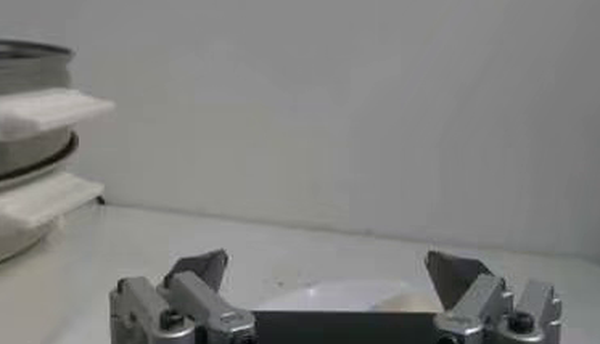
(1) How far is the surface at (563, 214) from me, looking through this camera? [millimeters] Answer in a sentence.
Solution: The surface at (563, 214) is at a depth of 620mm.
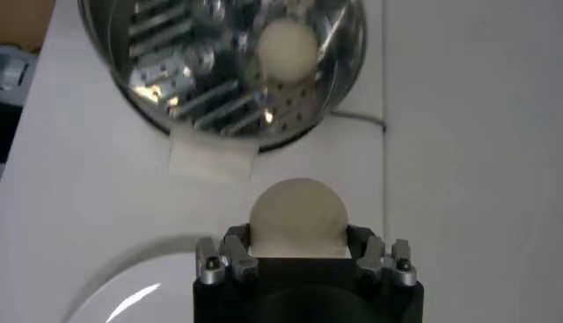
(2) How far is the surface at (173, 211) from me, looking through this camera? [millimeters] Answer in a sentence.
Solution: The surface at (173, 211) is at a depth of 460mm.
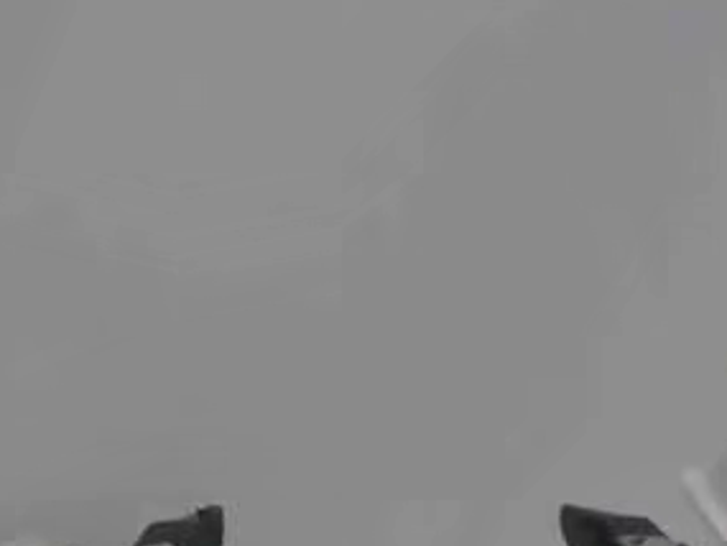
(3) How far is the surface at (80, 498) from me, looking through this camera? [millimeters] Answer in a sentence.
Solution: The surface at (80, 498) is at a depth of 669mm.
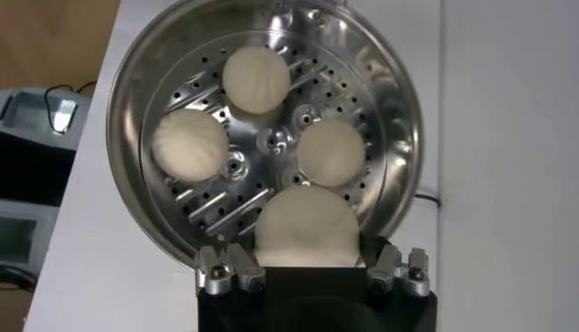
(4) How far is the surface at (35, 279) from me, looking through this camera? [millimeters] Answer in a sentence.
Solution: The surface at (35, 279) is at a depth of 857mm.
